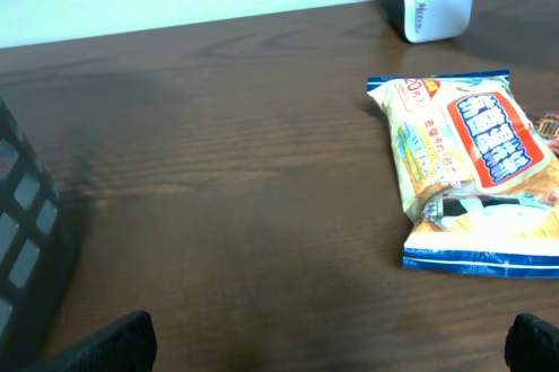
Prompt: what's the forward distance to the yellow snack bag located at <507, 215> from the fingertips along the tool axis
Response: Close to 0.114 m.

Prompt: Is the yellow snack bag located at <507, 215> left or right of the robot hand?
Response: Pretty sure it's right.

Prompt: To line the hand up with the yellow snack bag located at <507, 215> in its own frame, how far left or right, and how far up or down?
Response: Move 0.103 m right and 0.026 m down.

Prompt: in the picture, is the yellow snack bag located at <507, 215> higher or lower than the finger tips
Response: In the picture, the yellow snack bag located at <507, 215> appears higher than the finger tips.

